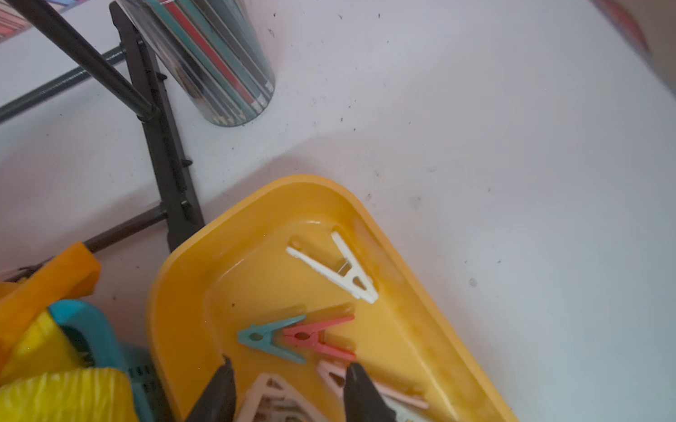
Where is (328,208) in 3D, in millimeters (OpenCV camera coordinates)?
(-10, -2, 247)

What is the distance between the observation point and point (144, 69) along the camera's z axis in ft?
0.955

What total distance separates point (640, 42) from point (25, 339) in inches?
21.25

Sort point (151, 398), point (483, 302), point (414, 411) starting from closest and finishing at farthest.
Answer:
point (151, 398)
point (414, 411)
point (483, 302)

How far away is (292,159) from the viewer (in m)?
0.285

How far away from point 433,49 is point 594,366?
27.1 cm

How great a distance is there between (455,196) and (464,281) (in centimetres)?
6.6

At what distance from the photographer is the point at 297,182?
8.41 inches

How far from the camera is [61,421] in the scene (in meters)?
0.105

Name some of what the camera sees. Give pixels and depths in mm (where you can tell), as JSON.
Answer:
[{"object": "blurred beige clothespin", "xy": [275, 410]}, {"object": "pencil cup", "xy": [201, 30], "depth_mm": 192}, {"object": "yellow tray", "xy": [406, 299], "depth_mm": 222}]

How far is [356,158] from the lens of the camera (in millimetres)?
284

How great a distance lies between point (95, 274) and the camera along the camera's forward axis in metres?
0.178

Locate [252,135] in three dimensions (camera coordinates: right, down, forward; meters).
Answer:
(-0.087, -0.070, 0.292)

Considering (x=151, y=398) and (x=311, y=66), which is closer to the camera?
(x=151, y=398)

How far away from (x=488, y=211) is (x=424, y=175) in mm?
57

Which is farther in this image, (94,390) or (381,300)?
(381,300)

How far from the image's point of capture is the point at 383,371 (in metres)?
0.238

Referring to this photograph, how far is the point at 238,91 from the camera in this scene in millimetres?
253
